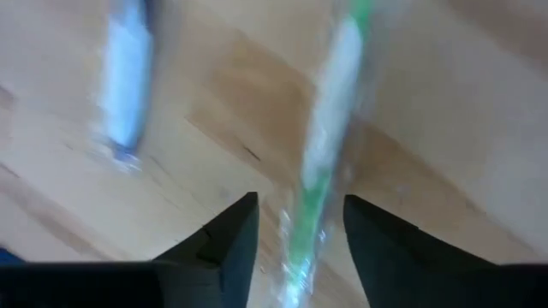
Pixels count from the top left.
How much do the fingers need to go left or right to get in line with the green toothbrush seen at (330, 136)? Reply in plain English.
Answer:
1.1 centimeters right or so.
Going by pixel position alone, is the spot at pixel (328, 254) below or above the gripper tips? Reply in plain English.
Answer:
The spot at pixel (328, 254) appears below the gripper tips in the photo.
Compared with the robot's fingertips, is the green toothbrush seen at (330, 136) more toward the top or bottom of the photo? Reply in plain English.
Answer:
The green toothbrush seen at (330, 136) is nearer the top of the photo than the robot's fingertips.
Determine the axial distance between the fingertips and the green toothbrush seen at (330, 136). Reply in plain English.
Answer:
Approx. 0.7 centimeters.
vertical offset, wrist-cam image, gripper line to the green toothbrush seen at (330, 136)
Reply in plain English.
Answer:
2.6 centimeters up in the wrist view.
